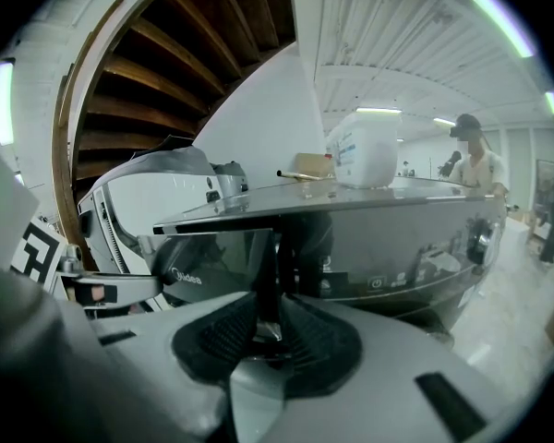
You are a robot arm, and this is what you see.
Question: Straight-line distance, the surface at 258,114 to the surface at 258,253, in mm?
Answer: 1615 mm

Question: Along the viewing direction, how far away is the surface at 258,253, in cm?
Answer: 10.6 cm

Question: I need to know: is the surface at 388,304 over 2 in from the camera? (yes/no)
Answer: yes

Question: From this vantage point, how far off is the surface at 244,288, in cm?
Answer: 11.4 cm

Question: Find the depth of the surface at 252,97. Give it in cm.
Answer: 116.8 cm

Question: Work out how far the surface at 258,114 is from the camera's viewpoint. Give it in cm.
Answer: 124.5 cm

